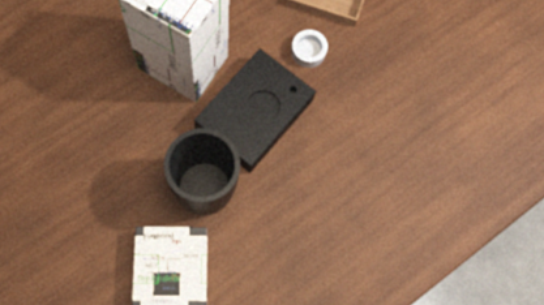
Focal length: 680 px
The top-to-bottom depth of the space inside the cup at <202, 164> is 75 millimetres.
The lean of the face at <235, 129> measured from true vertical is 90 degrees.
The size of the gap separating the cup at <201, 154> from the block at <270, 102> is 9 millimetres.
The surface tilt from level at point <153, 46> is 90 degrees.
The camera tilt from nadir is 17 degrees.
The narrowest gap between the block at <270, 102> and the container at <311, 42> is 20 millimetres.
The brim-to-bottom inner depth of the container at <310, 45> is 11 millimetres.
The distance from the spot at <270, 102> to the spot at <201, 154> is 79 millimetres.
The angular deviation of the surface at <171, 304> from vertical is 90 degrees.
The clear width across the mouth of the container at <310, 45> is 24 millimetres.
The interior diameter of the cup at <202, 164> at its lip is 51 millimetres.
